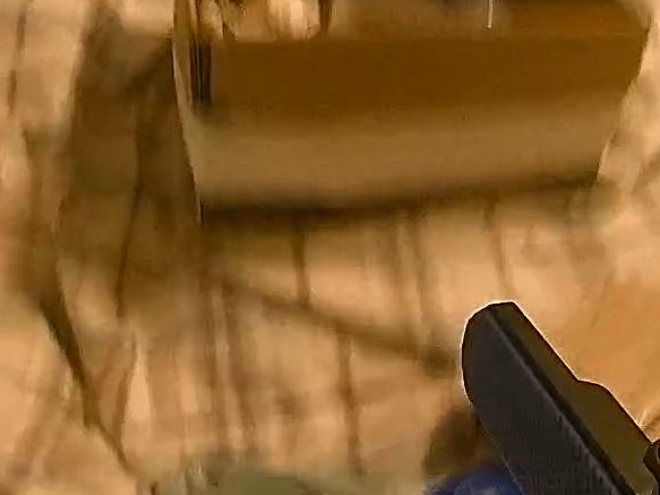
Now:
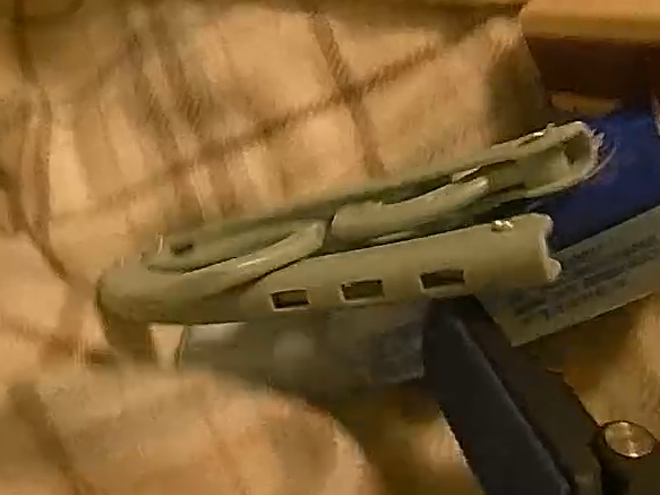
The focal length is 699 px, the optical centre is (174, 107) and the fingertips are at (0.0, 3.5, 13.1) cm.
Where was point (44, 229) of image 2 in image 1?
[118, 434]
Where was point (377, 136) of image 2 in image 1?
[361, 431]
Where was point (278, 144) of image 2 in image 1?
[294, 423]
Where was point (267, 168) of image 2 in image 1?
[283, 436]
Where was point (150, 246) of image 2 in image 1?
[192, 470]
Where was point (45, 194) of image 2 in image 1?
[123, 408]
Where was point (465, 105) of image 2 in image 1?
[423, 425]
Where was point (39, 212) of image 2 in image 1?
[114, 419]
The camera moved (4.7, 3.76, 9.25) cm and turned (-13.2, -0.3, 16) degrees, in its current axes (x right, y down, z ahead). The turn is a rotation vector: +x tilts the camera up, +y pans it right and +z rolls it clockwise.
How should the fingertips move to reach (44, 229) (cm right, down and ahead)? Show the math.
In image 1: (118, 434)
Lens distortion: large, but it has little effect on this depth
Corrected for the turn = (118, 434) rotated by (13.2, 0.3, -16) degrees = (190, 258)
Parallax in x = 190 − 44 = 146 px
Pixels from centre = 190 − 174 = 16 px
Depth = (focal length × move right − pixels from centre × move ahead) / parallax = (699 × 4.7 − 16 × 9.25) / 146 = (3285.3 − 148) / 146 = 3137.3 / 146 = 21.5 cm
Right of the camera = (x − centre x) × depth / focal length = (44 − 174) × 21.5 / 699 = -4.0 cm
Down from the camera = (y − centre y) × depth / focal length = (229 − 107) × 21.5 / 699 = 3.8 cm
From the fingertips = (right, down, depth) − fingertips = (-4.0, 3.8, 21.5) − (0.0, 3.5, 13.1) = (-4.0, 0.3, 8.4) cm
Is that point where the fingertips would close? no
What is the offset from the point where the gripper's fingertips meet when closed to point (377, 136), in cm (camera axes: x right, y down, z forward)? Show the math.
In image 1: (361, 431)
Lens distortion: too large to triangulate
Depth ≈ 18.8 cm
Right of the camera = (x − centre x) × depth / focal length = (377 − 174) × 18.8 / 699 = 5.5 cm
Down from the camera = (y − centre y) × depth / focal length = (136 − 107) × 18.8 / 699 = 0.8 cm
From the fingertips = (right, down, depth) − fingertips = (5.5, 0.8, 18.8) − (0.0, 3.5, 13.1) = (5.5, -2.7, 5.7) cm
Is that point where the fingertips would close? no
